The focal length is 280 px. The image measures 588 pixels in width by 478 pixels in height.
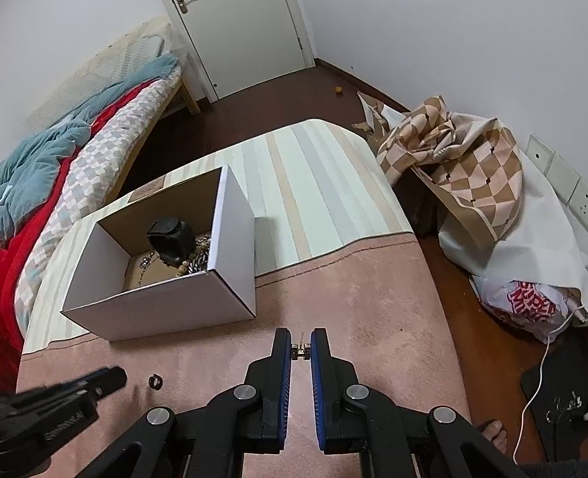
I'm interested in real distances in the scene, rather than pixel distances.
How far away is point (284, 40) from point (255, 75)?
390 millimetres

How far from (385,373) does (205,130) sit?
1.87 m

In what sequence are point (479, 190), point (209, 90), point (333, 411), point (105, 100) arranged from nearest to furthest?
point (333, 411)
point (479, 190)
point (105, 100)
point (209, 90)

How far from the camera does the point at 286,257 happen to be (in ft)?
0.82

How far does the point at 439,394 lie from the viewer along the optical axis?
0.14m

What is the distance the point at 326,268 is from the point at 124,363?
21.8cm

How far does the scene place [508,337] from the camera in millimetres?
491

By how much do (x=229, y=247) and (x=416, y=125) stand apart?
1.895ft

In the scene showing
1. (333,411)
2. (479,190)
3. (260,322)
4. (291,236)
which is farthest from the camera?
(479,190)

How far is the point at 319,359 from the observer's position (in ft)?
0.29

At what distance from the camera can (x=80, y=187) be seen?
578 mm

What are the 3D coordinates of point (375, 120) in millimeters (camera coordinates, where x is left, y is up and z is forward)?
(-249, 374, 799)

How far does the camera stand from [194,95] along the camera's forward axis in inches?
81.22

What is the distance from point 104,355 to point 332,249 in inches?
10.38

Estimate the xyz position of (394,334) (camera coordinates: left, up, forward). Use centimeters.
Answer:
(-7.1, -6.6, 18.0)

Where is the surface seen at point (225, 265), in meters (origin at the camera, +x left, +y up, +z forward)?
(0.046, -0.017, 0.184)

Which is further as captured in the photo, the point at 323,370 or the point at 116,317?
the point at 116,317

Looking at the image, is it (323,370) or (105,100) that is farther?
(105,100)

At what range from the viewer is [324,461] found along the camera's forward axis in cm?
13.5

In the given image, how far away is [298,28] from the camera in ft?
5.98

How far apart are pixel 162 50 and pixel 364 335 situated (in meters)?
2.28

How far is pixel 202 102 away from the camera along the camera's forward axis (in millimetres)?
2133

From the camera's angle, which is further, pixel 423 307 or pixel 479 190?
pixel 479 190
